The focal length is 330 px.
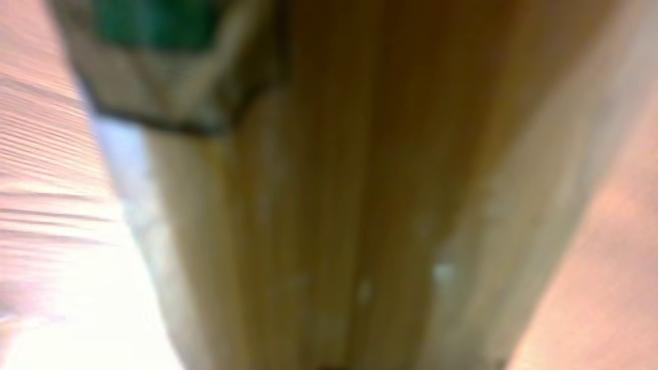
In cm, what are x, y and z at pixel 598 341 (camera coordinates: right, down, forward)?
(36.5, 21.2, 44.2)

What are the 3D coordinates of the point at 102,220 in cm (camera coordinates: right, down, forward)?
(-22.8, 3.7, 33.6)

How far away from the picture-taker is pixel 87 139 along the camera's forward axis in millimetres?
350

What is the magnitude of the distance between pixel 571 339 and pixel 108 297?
55.3cm

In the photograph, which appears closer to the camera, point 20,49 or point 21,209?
point 21,209

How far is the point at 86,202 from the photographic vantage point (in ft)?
1.104

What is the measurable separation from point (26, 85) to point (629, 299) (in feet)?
2.612

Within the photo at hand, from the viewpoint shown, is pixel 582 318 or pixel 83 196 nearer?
pixel 83 196

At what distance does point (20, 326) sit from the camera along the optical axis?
0.996 ft

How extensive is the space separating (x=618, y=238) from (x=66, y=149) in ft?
2.338

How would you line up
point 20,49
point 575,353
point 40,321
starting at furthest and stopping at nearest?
point 575,353 → point 20,49 → point 40,321

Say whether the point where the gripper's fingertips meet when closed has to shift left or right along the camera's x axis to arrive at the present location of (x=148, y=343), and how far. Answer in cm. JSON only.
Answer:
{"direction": "left", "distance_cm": 17.3}

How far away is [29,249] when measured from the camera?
317 millimetres

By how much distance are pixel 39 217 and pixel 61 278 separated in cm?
6.4

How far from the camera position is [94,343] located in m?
0.313

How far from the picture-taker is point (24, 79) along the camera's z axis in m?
0.348

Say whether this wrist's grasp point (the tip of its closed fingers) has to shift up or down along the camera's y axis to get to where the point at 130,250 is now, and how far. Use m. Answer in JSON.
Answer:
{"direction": "down", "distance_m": 0.033}

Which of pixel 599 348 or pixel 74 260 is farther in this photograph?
pixel 599 348

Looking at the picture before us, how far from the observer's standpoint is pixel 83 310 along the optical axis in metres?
0.317

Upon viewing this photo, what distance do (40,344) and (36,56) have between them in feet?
0.967

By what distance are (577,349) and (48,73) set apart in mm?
716

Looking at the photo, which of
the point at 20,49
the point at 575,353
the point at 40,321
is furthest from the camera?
the point at 575,353

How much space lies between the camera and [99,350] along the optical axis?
31.3 cm

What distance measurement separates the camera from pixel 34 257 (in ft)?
1.040

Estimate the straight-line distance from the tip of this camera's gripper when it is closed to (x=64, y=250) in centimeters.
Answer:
34.5

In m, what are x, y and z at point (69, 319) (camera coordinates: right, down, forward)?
(-0.243, 0.129, 0.313)

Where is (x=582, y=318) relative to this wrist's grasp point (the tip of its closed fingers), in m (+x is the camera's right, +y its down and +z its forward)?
(0.343, 0.145, 0.347)
